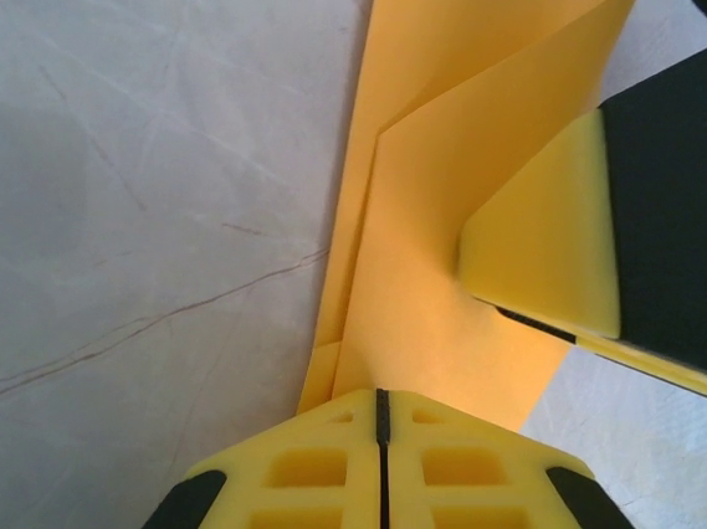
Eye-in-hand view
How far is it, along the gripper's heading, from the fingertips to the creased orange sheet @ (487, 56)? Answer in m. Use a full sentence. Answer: The forward distance from the fingertips along the gripper's axis to the creased orange sheet @ (487, 56) is 0.05 m.
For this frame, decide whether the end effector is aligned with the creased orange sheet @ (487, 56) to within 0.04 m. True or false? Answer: False
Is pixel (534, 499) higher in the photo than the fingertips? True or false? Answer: False.
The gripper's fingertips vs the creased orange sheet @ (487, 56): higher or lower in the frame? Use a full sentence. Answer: The gripper's fingertips are lower in the frame.
